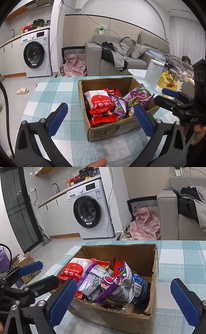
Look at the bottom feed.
**Question:** depth from camera for the table at (193, 260)
**Answer:** 9.9 in

**Question:** Tell me how far it is between the spot at pixel (79, 316) and the open cardboard box at (118, 320).
**Answer:** 5.4 in

**Question:** What is the true 3D distance from the spot at pixel (44, 309) to the table at (193, 260)?
**Answer:** 13.9 in

